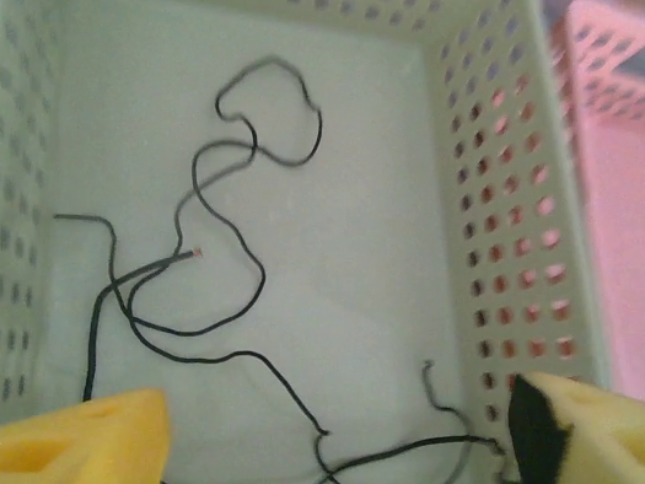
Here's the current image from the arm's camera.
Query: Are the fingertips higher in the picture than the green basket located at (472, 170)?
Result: No.
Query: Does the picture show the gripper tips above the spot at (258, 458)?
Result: Yes.
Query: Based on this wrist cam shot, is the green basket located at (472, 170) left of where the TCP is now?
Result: No.
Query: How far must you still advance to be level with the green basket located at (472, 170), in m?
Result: 0.171 metres.
